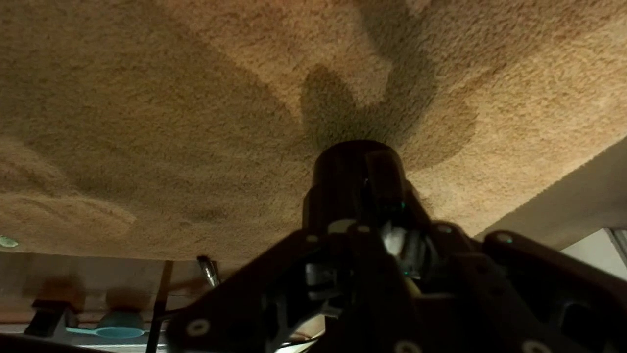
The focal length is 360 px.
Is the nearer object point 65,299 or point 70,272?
point 70,272

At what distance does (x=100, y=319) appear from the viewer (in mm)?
567

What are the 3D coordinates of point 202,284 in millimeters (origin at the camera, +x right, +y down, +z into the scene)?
(-156, 145, 491)

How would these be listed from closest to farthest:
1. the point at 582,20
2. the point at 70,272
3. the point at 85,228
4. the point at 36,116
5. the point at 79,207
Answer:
the point at 582,20, the point at 36,116, the point at 79,207, the point at 85,228, the point at 70,272

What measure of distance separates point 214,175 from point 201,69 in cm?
9.8

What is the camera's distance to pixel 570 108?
229 mm

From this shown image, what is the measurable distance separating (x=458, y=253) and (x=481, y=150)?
0.569 feet

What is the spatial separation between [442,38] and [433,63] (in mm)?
15

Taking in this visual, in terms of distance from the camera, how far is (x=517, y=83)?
210mm

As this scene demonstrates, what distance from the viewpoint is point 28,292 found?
1.596 ft

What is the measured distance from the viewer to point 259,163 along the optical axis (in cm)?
26.2

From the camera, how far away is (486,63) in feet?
0.65

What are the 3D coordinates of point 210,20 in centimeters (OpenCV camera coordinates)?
(-5.0, -7.5, 17.1)

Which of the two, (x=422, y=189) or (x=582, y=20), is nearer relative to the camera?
(x=582, y=20)

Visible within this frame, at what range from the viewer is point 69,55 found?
0.602 feet

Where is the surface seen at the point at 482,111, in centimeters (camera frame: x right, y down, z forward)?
(10.5, -4.2, 22.8)

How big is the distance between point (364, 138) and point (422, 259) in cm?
12.9

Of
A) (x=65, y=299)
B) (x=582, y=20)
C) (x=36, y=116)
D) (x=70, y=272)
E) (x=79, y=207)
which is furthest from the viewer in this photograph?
(x=65, y=299)

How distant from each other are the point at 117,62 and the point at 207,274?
0.961 ft

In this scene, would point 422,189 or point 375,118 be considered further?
point 422,189

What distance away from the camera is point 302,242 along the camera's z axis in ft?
0.39

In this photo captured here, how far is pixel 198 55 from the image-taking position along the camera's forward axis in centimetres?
18.7

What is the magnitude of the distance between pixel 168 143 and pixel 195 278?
0.28 m
